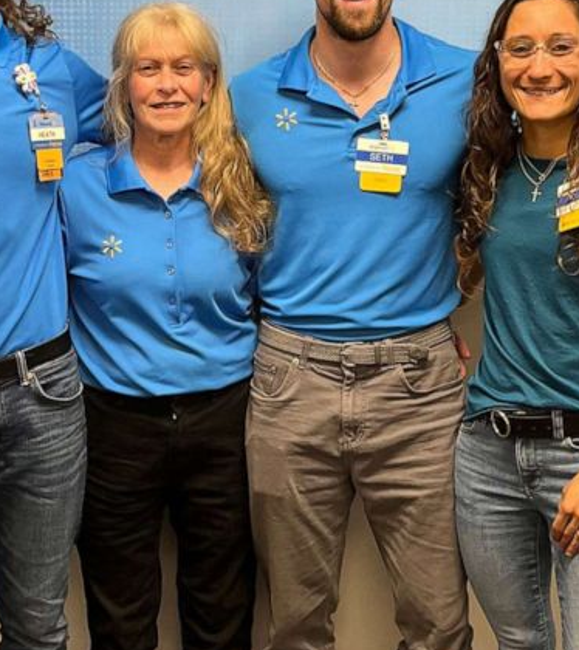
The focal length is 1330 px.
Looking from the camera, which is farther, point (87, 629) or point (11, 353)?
point (87, 629)

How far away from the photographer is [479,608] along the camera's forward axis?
266 cm

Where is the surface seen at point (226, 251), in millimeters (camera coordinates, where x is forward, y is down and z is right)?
(2291, -124, -108)

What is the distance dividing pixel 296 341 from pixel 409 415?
234 mm

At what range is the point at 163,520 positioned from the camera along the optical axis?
2.55m

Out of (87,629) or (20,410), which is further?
(87,629)

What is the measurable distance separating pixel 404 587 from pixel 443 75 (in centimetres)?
90

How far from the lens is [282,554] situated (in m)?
2.39

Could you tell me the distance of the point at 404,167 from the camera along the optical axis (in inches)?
88.6

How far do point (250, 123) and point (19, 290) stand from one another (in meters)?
0.49

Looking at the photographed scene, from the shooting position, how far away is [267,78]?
2351 millimetres

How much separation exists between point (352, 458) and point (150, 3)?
896mm

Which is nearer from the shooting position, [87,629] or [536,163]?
[536,163]

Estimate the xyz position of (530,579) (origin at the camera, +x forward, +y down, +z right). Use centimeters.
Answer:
(222, 42, 40)

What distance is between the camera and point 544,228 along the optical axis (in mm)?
2069

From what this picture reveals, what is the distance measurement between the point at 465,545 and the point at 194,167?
791 mm

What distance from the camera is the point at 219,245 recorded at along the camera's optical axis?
2.28m

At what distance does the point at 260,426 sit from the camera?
234 cm

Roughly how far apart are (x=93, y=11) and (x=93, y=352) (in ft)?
2.11

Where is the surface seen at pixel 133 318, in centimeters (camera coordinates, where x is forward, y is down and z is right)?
(231, -1, -27)

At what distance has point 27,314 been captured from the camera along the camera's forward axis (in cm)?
221
